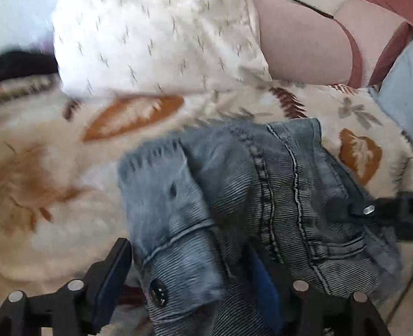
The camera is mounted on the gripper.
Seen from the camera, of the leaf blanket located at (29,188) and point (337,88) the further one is point (337,88).
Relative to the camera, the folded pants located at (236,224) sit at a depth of 4.1 in.
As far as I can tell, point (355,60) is 19.5 in from the camera.
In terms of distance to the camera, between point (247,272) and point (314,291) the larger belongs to point (247,272).
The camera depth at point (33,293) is 4.5 in.
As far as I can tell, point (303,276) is 4.0 in from the camera.
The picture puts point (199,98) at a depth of 13.2 in.
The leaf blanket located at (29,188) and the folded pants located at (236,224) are 8.8 in apart.
